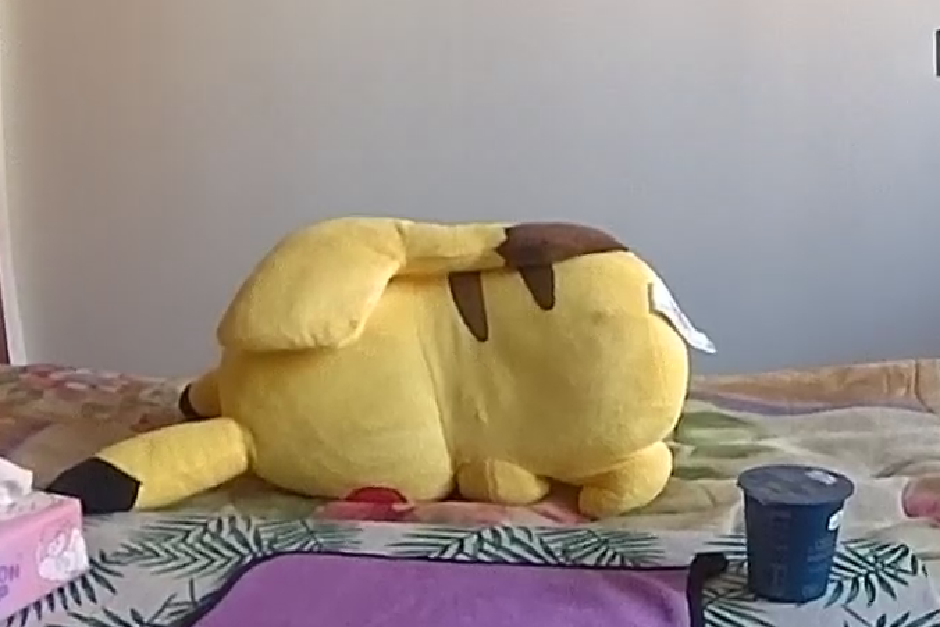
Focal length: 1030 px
1. The arm sets a ruler down so it separates the yellow plush toy from the dark blue cup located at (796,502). Which side of the ruler is the yellow plush toy on in the image, right or left?
Options: right | left
left
2. If each object's y is its pixel distance from the top edge of the image, which is farther from zero, the yellow plush toy or the dark blue cup?
Options: the dark blue cup | the yellow plush toy
the dark blue cup
3. Making a two-panel strip of the dark blue cup and the yellow plush toy arranged as they are in the photo, which panel goes on the right, the dark blue cup or the yellow plush toy?
Options: the yellow plush toy | the dark blue cup
the dark blue cup
